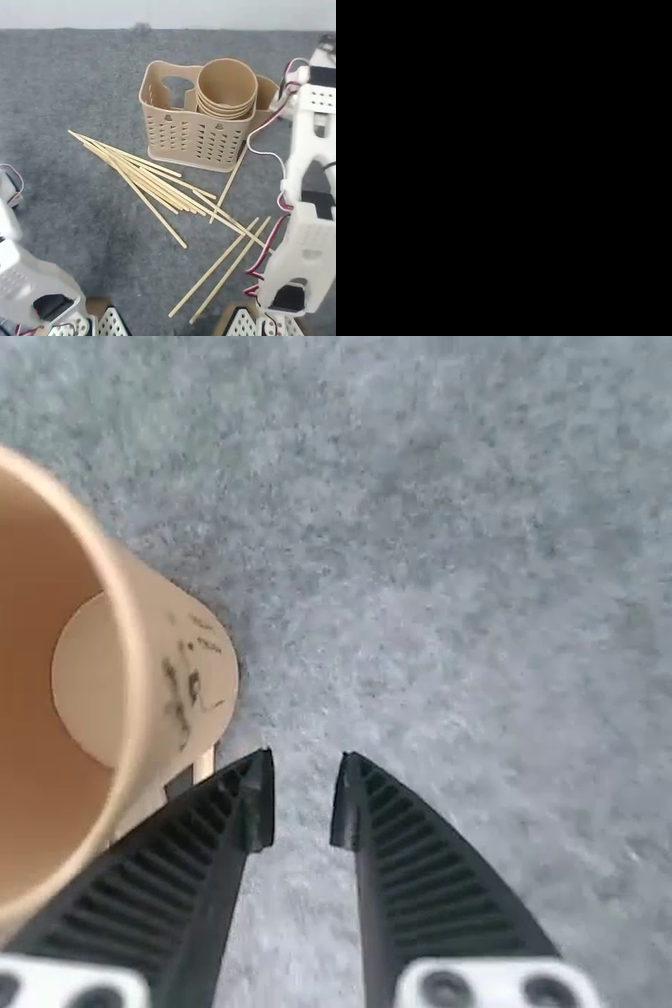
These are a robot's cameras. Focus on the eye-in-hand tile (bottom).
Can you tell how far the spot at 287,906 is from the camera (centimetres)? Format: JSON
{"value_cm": 20.4}
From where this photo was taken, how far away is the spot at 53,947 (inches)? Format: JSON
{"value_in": 3.2}
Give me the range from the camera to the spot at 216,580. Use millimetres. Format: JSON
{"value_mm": 182}
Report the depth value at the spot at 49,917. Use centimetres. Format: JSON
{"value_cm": 8.4}
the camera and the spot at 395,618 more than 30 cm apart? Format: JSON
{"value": false}
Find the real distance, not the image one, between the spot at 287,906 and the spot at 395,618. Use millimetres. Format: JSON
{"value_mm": 99}
